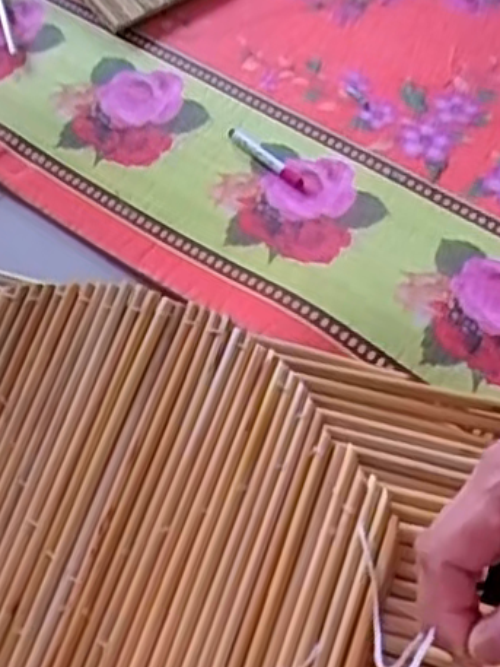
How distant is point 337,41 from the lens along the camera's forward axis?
1.018m

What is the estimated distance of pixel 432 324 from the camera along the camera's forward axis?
83.5cm

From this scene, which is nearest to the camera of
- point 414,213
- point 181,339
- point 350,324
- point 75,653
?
point 75,653

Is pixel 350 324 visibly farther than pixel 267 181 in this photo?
No

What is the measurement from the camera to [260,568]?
0.432m

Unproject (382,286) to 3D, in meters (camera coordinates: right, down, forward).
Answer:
(0.127, -0.045, 0.854)

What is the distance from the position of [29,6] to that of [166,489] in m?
0.826

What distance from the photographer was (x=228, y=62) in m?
1.020

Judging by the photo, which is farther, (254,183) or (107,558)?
(254,183)

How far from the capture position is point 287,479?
45.0cm

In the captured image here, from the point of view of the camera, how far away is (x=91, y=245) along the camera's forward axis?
0.890 meters

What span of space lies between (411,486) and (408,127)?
59.7 centimetres

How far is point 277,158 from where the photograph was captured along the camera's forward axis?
3.086 ft

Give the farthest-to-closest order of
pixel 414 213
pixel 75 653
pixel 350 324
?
pixel 414 213 → pixel 350 324 → pixel 75 653

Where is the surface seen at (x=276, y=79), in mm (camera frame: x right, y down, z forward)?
(30, -292, 1005)

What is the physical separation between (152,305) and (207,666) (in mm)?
188

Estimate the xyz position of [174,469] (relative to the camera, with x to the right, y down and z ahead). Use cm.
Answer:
(-3.9, 7.0, 45.2)

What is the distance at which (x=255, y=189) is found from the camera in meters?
0.921

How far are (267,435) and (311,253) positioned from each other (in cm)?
43.8

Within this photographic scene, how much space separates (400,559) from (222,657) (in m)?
0.098

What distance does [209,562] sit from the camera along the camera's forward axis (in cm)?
43.4

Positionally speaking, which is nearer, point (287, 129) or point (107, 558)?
point (107, 558)
